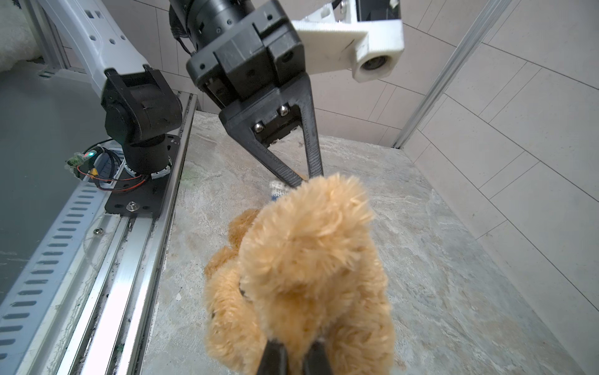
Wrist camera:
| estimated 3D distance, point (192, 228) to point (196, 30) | 10.0 inches |
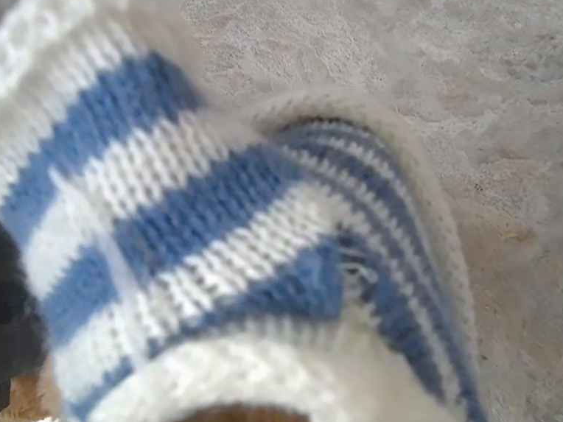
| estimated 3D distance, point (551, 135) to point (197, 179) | 14.8 inches |
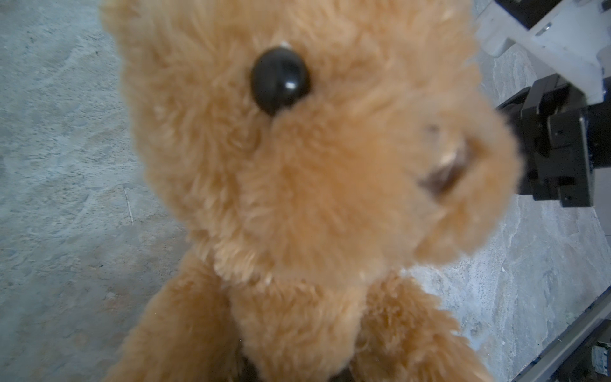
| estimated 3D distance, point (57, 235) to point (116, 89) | 4.0 inches |
